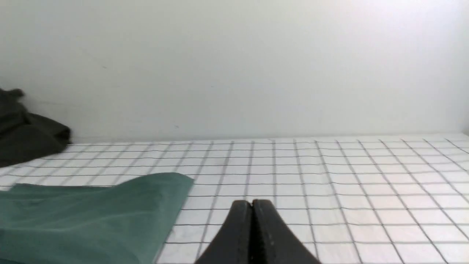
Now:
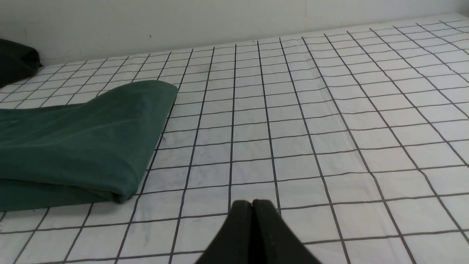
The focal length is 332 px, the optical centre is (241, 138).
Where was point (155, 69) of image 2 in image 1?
[175, 157]
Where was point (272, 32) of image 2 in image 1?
[288, 133]
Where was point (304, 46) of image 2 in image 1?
[316, 150]
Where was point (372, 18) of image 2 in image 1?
[382, 129]
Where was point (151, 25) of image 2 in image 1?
[177, 117]
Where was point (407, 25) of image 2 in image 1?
[415, 140]
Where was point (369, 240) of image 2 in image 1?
out of view
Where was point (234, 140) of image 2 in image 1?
hidden
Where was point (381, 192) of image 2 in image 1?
out of view
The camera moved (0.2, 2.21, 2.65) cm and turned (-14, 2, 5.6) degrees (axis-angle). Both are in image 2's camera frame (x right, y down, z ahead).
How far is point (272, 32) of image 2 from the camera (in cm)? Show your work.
In image 1: (288, 133)
Lens distortion: small
Without the rotation = (288, 133) rotated by (14, -2, -5.6) degrees = (273, 46)
Parallax in y = 46 − 32 = 14 px
Pixels from centre = 46 − 138 = -92 px
Depth = (focal length × move down − pixels from centre × move ahead) / parallax = (332 × 2.21 − (-92) × 2.65) / 14 = (733.72 − (-243.8)) / 14 = 977.52 / 14 = 69.8 cm
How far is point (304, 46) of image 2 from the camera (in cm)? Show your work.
In image 1: (316, 150)
Lens distortion: small
Without the rotation = (316, 150) rotated by (14, -2, -5.6) degrees = (302, 61)
Parallax in y = 61 − 46 = 15 px
Pixels from centre = 61 − 138 = -77 px
Depth = (focal length × move down − pixels from centre × move ahead) / parallax = (332 × 2.21 − (-77) × 2.65) / 15 = (733.72 − (-204.05)) / 15 = 937.77 / 15 = 62.5 cm
